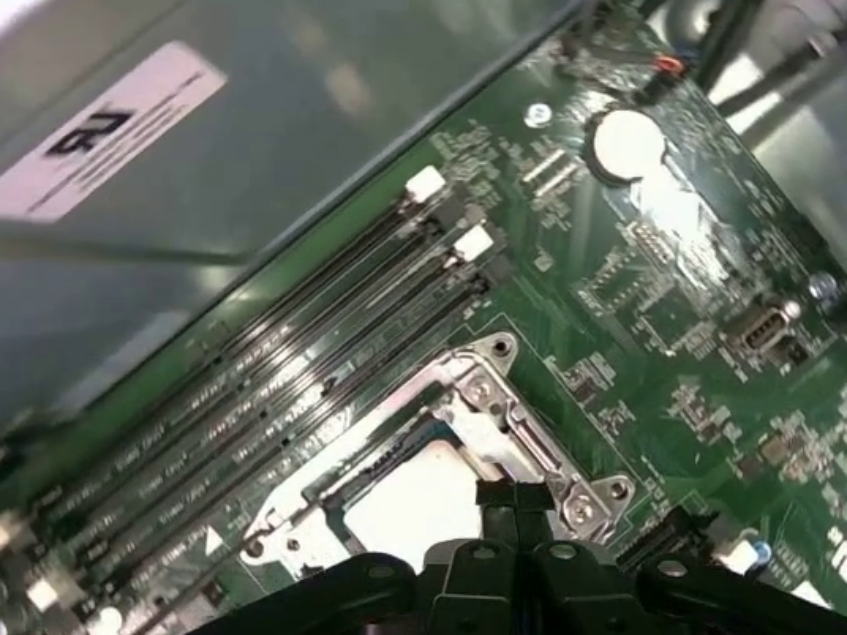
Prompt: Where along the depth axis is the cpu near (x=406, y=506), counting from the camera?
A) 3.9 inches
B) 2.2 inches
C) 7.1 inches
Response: C)

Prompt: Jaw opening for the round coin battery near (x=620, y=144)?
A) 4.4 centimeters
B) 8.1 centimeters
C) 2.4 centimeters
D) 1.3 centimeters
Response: C)

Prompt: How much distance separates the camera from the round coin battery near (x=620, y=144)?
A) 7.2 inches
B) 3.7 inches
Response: A)

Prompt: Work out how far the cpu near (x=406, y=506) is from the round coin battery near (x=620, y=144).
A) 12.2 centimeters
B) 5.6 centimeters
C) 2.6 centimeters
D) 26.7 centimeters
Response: A)

